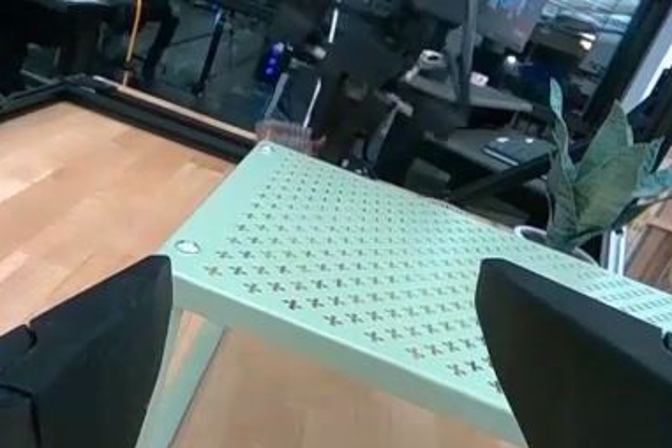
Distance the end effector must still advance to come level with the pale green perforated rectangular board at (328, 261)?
Around 132 mm forward.
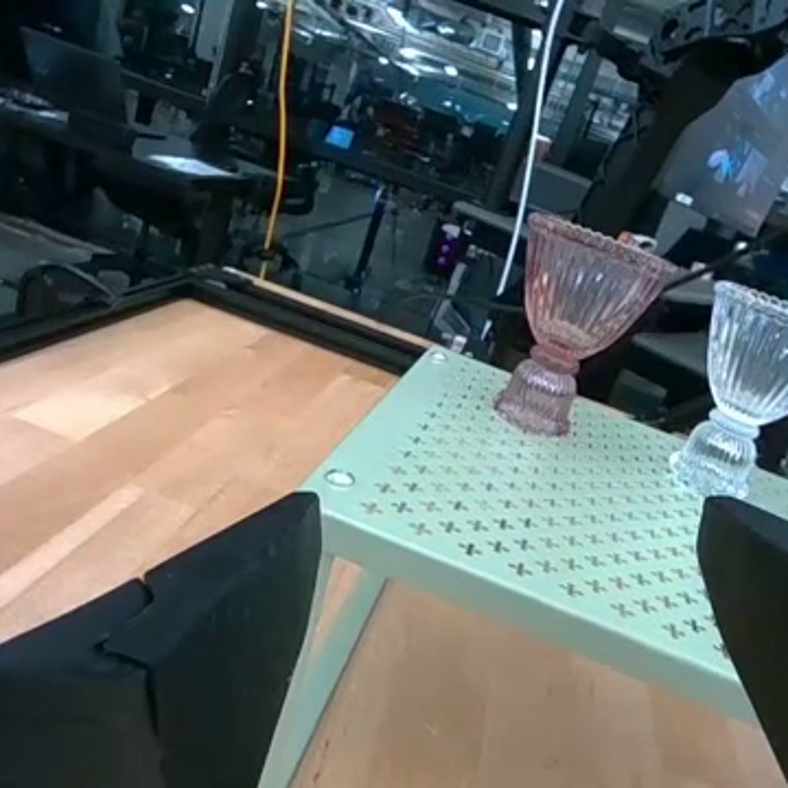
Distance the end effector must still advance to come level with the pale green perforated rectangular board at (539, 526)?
Around 115 mm forward.
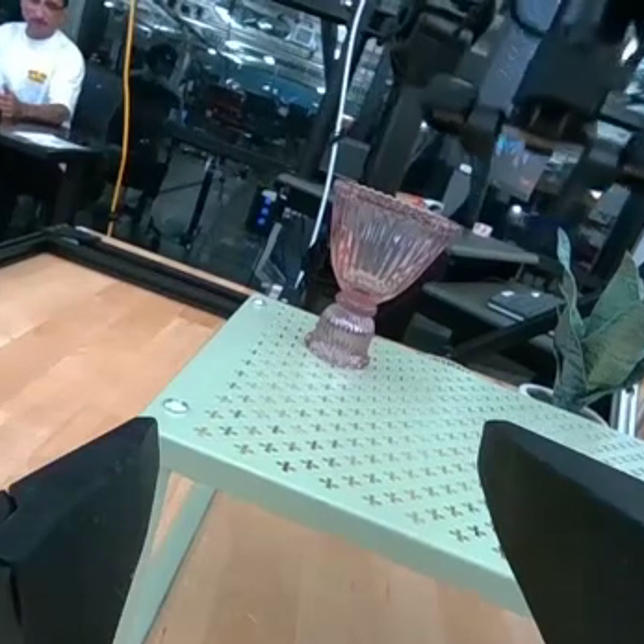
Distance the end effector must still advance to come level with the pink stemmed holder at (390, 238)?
Around 198 mm forward.
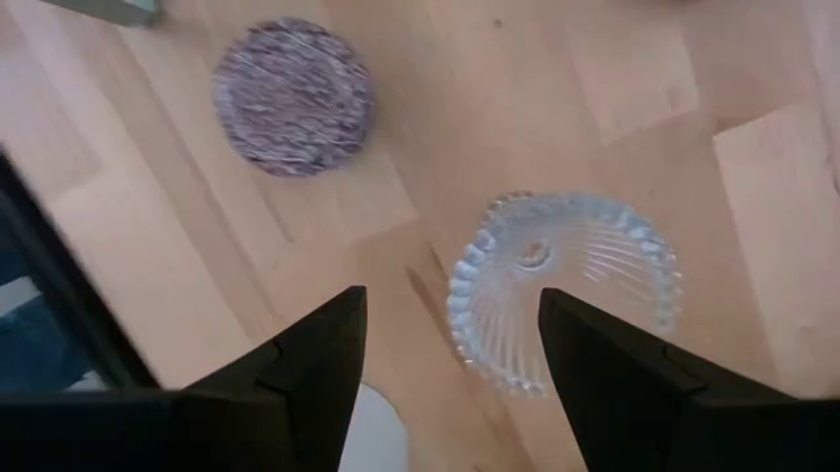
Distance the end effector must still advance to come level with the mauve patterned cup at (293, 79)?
Around 77 mm forward.
